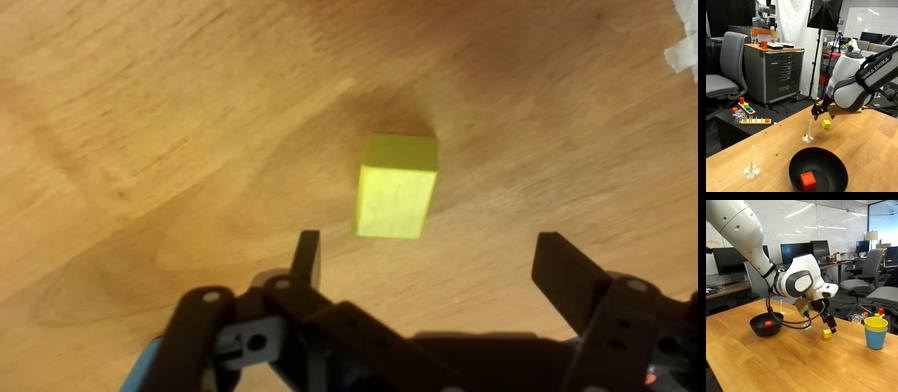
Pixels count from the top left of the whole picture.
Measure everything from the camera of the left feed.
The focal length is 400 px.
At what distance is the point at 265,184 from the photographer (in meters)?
0.185

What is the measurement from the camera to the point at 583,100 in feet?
0.535

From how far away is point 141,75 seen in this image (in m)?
0.152

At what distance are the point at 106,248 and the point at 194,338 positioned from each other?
0.147 metres

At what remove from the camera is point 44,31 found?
0.467ft

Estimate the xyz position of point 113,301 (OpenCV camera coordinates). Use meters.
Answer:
(-0.138, 0.060, 0.232)

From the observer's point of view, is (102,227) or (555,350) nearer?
(555,350)

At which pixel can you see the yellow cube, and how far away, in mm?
(396,188), 153 mm

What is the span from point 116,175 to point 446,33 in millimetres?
152

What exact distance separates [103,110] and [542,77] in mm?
175

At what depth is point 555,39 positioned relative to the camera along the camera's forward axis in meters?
0.148

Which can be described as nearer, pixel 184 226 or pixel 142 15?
pixel 142 15

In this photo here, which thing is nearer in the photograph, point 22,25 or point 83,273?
point 22,25

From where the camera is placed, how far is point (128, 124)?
6.49 inches

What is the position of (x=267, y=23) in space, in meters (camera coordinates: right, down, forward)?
(-0.030, -0.062, 0.143)

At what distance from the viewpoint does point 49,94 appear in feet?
0.513

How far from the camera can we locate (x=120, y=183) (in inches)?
7.18

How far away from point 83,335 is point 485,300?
25.0cm
